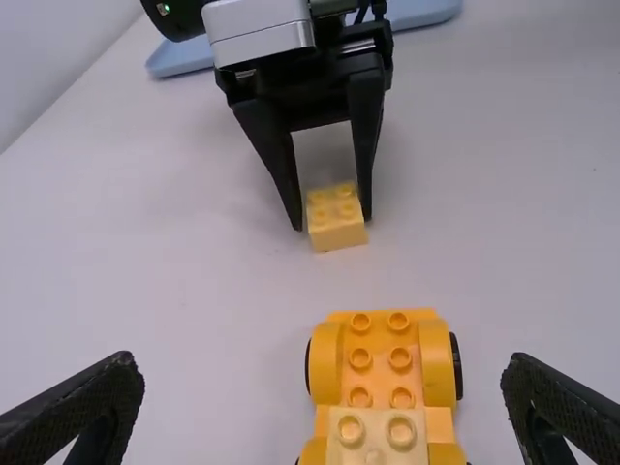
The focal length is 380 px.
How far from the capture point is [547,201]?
216mm

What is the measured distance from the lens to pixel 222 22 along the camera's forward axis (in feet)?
0.49

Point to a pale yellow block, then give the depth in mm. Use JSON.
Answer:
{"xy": [376, 439], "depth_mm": 121}

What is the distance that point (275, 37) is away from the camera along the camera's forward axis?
0.15 meters

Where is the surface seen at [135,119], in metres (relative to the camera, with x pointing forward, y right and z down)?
(0.406, -0.198, -0.126)

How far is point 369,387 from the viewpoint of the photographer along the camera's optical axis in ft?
0.49

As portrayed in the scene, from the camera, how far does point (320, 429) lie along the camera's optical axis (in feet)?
0.47

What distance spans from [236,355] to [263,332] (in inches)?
0.70

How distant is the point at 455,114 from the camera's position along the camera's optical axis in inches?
11.31

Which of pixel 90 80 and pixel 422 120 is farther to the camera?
pixel 90 80

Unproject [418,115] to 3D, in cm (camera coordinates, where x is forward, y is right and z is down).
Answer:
(29.7, 7.8, -9.5)

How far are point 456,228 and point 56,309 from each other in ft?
0.85

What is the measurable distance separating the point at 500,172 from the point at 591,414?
0.653ft

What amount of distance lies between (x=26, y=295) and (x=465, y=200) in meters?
0.30

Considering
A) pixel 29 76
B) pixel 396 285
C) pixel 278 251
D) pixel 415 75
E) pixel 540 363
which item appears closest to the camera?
pixel 540 363

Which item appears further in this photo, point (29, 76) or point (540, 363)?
point (29, 76)

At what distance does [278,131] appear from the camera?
209 mm

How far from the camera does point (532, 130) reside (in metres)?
0.26
